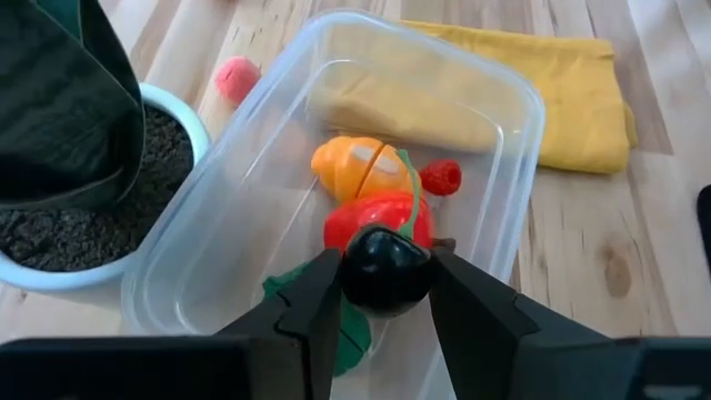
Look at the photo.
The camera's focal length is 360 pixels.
In camera depth, does carrying the red pepper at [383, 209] to the dark cherry take it farther from the lens or closer to the lens?
[1] farther
[2] closer
2
Hey, can you tell me if the dark cherry is wider than 3.9cm?
[1] No
[2] Yes
1
